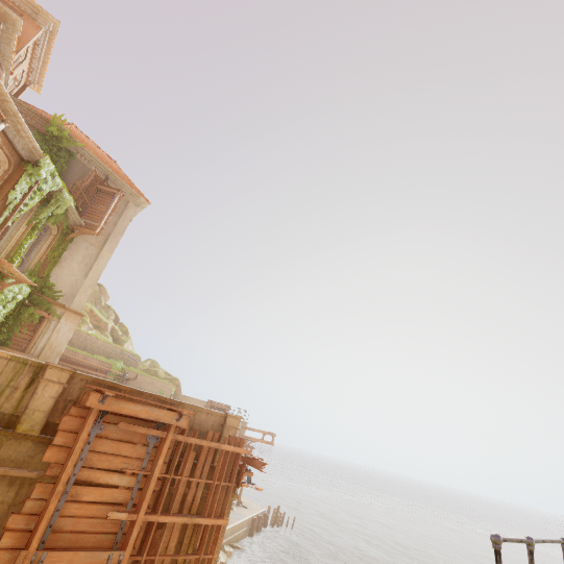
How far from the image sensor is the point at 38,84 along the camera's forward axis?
2128 centimetres

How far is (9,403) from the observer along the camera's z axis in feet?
25.0

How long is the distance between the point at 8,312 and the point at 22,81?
557 inches

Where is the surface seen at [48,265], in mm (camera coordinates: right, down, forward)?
(-12314, -916, 18226)

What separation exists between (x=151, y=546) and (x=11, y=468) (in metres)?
3.94

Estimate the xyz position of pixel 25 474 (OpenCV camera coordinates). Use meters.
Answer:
(-5.43, 4.09, 7.43)

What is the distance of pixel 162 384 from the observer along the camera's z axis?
3062cm

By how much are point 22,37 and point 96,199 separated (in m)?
8.08

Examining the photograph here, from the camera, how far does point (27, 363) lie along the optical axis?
793 centimetres

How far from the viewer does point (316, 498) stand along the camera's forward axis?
68709 millimetres

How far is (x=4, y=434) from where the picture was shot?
24.2 feet

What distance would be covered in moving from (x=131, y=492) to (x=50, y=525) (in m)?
1.66

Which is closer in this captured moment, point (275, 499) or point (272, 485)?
point (275, 499)

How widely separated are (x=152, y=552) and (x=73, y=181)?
18.7 m

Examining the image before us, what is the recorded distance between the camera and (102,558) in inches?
307

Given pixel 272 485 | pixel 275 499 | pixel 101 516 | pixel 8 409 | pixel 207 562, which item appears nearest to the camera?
pixel 8 409

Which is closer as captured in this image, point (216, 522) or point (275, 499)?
point (216, 522)

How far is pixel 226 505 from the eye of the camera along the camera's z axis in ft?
32.9

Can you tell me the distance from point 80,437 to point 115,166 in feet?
66.0

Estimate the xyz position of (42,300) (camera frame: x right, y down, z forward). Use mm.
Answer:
(-12421, 945, 17952)

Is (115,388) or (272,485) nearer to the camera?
(115,388)

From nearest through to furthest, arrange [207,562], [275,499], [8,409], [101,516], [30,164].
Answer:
[8,409], [101,516], [207,562], [30,164], [275,499]

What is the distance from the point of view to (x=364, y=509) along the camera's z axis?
70.6 metres
